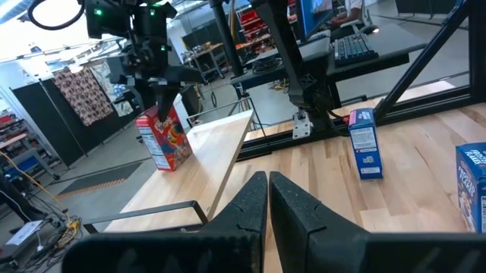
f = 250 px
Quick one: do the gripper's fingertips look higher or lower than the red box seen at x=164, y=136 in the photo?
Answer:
In the photo, the gripper's fingertips appear lower than the red box seen at x=164, y=136.
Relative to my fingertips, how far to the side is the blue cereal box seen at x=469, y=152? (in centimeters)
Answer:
Roughly 25.4cm to the right for the blue cereal box seen at x=469, y=152.
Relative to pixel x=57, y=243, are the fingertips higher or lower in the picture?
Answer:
The fingertips are higher in the picture.
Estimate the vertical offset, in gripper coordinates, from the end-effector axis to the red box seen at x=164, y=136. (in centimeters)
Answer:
For the arm to point straight at the red box seen at x=164, y=136, its up/down shift in gripper coordinates is 10.8cm down.
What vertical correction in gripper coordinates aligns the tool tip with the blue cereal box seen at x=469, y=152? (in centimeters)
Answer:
The TCP, moving up or down in the tool frame to center on the blue cereal box seen at x=469, y=152, needs to go 5.7cm down.
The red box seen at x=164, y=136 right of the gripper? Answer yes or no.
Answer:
No
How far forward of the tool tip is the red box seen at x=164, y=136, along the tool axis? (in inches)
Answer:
The red box seen at x=164, y=136 is 14.3in ahead.
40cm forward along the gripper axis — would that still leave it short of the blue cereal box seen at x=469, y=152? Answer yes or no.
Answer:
No
